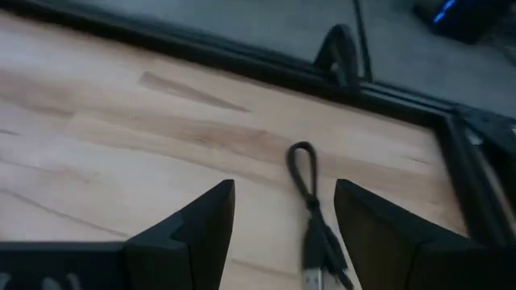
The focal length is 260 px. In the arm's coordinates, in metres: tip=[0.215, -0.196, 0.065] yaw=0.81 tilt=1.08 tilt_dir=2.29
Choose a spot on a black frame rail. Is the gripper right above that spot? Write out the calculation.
Black frame rail: pixel (379, 93)
Spot straight below the gripper: (255, 257)
Error right in the picture ≈ 0.127 m
Error up in the picture ≈ 0.169 m
Picture right, in the arm's axes = (cos(yaw), sin(yaw)) = (cos(0.81), sin(0.81)) = (0.689, 0.724)
Picture up, in the arm's axes = (-sin(yaw), cos(yaw)) = (-0.724, 0.689)
Move = error right · picture right + error up · picture up = 0.127 · (0.689, 0.724) + 0.169 · (-0.724, 0.689) = (-0.035, 0.208) m
New position = tip + move = (0.215, -0.196) + (-0.035, 0.208) = (0.180, 0.012) m
Distance to move = √((-0.035)² + 0.208²) = 0.211 m
Lined up (within 0.02 m)? 0.211 ≥ 0.02, so no
